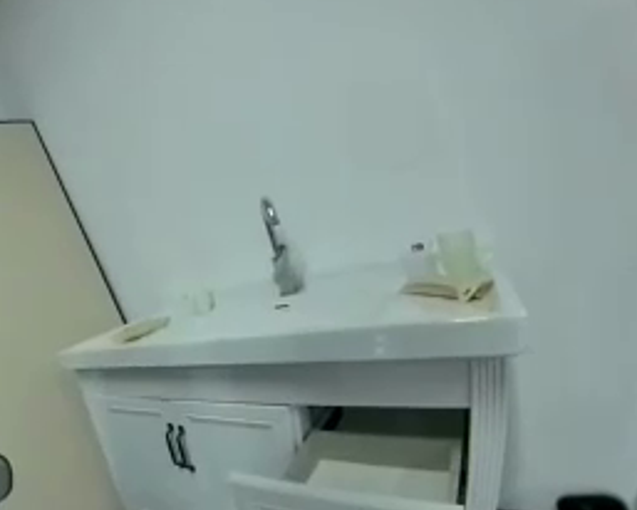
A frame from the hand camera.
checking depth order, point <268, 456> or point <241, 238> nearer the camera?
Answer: point <268, 456>
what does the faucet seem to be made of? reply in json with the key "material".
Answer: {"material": "metal"}
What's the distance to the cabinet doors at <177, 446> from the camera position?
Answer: about 73.2 cm
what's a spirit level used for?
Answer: a spirit level is used to check whether a surface is perfectly horizontal or vertical.
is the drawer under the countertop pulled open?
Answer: yes, the drawer is pulled open.
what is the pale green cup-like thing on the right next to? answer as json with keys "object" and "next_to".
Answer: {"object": "pale green cup-like thing", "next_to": "clear container"}
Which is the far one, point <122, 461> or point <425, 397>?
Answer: point <122, 461>
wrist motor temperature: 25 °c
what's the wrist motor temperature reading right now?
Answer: the wrist motor temperature reads 25 °c.
